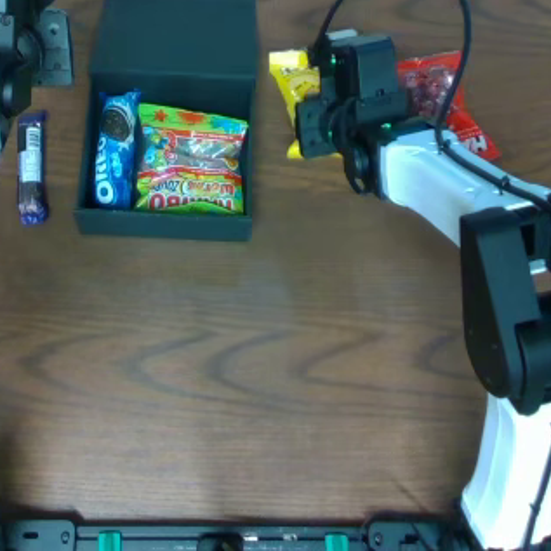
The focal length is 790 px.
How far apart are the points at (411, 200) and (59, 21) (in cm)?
34.9
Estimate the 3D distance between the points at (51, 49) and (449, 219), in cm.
38.2
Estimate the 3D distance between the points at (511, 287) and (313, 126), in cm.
40.9
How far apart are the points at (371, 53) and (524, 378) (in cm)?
35.1
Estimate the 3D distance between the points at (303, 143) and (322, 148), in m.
0.02
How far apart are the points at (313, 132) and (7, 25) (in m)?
0.40
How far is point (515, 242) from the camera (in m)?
0.51
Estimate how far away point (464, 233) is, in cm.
52.9
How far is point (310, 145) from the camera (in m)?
0.89
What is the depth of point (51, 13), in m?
0.72
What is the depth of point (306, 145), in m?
0.89
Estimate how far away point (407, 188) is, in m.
0.67
